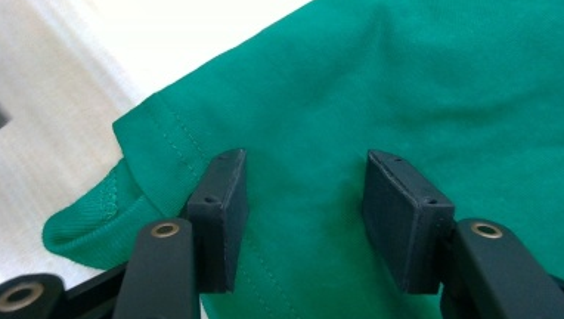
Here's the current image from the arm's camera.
The camera sees the cloth at pixel x=451, y=71 at a depth of 11.3 centimetres.
The camera is separated from point x=16, y=68 by 13.6 centimetres.
The distance from the camera to point x=33, y=232 is 11.5 centimetres.
The distance from point x=16, y=68 to the cloth at pixel x=451, y=71 is 17.7 centimetres.
Point x=499, y=84 sits 11.1 centimetres from the camera.
From the lens, point x=468, y=107 is about 10.9 centimetres away.
The 3D distance between point x=499, y=84 and point x=112, y=95 comes to 14.8 centimetres.
Point x=431, y=188 and point x=112, y=95 differ in depth, and the closer of them is point x=431, y=188.
